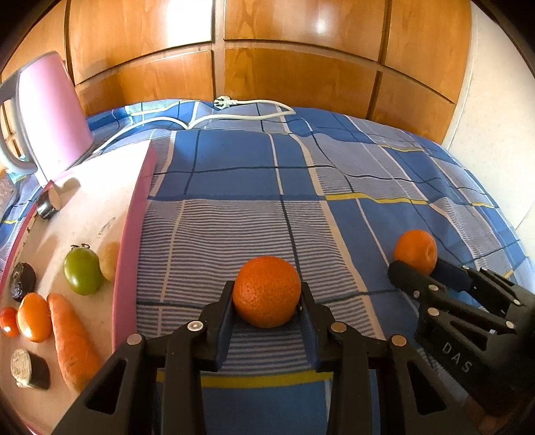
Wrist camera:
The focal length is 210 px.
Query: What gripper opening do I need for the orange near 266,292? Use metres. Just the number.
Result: 0.033
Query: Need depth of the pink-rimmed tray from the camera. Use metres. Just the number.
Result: 0.182
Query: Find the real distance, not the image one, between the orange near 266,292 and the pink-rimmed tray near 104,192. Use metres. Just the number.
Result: 0.220
